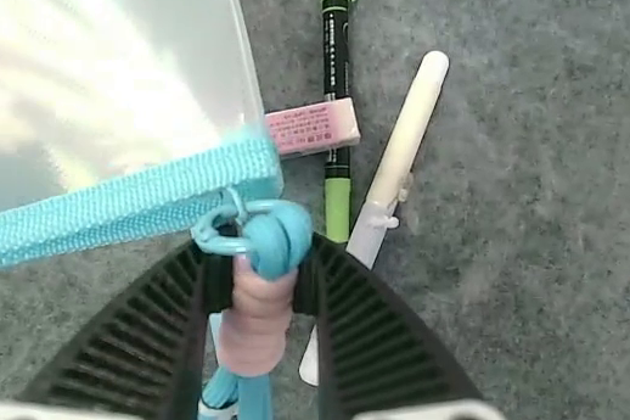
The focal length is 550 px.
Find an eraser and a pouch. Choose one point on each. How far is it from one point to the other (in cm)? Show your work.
Eraser: pixel (313, 126), depth ≈ 20.6 cm
Pouch: pixel (60, 48), depth ≈ 21.0 cm
Difference in the image plane ≈ 10.1 cm
Depth difference = 21.0 - 20.6 = 0.4 cm
Total distance = √(difference in the image plane² + depth difference²) = √(10.1² + 0.4²) = 10.1 cm
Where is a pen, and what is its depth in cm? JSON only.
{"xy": [335, 48], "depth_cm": 22.5}
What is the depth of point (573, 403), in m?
0.219
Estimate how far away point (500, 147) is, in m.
0.235
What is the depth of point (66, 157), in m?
0.195
